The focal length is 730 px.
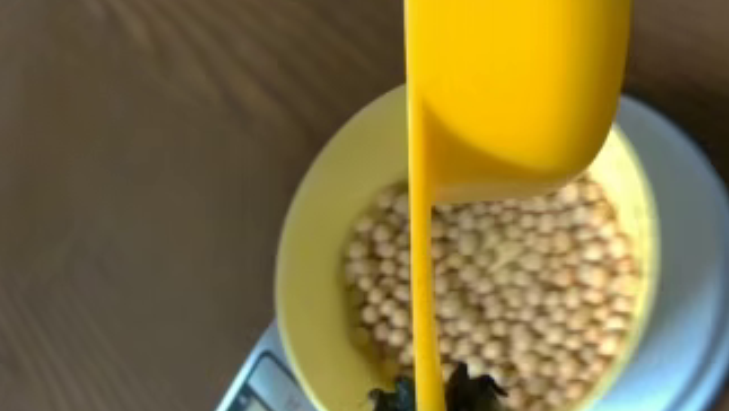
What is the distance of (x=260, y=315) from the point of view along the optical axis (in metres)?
0.340

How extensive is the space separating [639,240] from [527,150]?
0.100 m

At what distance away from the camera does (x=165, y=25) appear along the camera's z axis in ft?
1.436

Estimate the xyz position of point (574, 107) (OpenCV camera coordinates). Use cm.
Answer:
(3.0, -1.4, 10.1)

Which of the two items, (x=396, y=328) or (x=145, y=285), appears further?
(x=145, y=285)

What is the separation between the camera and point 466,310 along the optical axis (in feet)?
0.777

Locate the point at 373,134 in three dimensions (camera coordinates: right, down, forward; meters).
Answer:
(0.003, -0.024, 0.244)

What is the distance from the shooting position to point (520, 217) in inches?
9.51

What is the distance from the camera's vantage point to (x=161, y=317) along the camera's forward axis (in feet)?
1.212

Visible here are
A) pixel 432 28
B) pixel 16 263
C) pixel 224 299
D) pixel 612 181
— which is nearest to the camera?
pixel 432 28

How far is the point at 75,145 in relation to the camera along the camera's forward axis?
44.4cm

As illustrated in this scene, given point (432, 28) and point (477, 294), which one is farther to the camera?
point (477, 294)

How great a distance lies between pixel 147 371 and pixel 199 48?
177mm

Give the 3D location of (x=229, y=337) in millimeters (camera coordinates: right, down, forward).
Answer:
(-62, 61, 346)

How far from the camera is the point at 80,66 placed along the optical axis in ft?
1.530

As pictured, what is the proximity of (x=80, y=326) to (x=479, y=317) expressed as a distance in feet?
0.809

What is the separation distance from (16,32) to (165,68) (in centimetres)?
15.6

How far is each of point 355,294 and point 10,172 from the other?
1.008 feet

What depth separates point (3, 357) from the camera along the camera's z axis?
0.417 m

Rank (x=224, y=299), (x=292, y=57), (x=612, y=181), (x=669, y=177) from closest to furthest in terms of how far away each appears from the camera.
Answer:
(x=612, y=181)
(x=669, y=177)
(x=224, y=299)
(x=292, y=57)

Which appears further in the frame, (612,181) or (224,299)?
(224,299)

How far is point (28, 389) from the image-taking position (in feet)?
1.312

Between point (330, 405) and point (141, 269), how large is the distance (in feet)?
0.651
